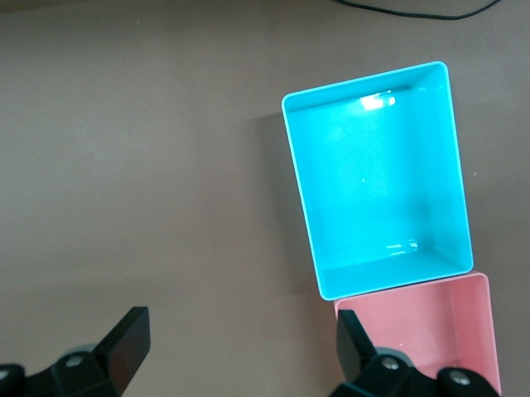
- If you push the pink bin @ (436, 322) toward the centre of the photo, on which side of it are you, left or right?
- right
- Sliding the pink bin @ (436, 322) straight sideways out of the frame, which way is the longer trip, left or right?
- left
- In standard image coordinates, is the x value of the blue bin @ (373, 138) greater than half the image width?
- yes
